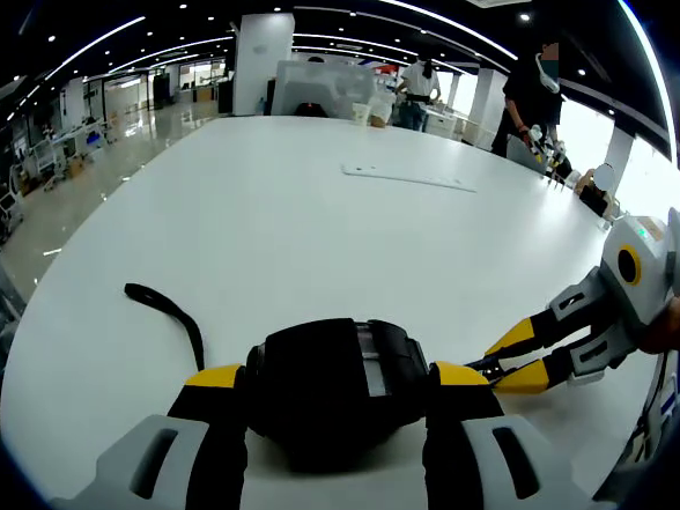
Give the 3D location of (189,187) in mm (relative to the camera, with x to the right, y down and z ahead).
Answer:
(-257, -113, 347)

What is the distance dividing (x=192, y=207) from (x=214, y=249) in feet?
0.371

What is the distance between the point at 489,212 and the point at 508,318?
0.925 ft

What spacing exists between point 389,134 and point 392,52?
6.260 metres

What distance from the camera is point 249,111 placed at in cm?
402.1

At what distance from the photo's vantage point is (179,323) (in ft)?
0.545

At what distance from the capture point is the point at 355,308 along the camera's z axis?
0.212m

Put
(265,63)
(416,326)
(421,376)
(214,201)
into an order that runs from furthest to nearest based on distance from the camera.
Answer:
1. (265,63)
2. (214,201)
3. (416,326)
4. (421,376)

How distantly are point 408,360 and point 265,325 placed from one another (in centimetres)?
13.2

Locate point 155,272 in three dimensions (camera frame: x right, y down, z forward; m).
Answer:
(-0.198, 0.019, 0.207)

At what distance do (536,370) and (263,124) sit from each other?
36.52 inches

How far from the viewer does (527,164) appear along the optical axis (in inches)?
43.41

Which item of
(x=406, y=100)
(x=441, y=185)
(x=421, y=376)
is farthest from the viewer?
(x=406, y=100)

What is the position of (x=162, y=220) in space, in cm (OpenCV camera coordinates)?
(-24.8, -4.8, 27.3)

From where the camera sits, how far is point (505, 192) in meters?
0.557

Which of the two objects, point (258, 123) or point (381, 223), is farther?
point (258, 123)

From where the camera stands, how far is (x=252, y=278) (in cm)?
22.2

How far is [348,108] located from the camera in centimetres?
93.6

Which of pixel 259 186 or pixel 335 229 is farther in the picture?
pixel 259 186

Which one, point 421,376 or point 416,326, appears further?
point 416,326

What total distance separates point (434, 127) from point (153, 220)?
12.434 feet

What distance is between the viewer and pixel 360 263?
0.257m

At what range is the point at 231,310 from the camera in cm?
19.2
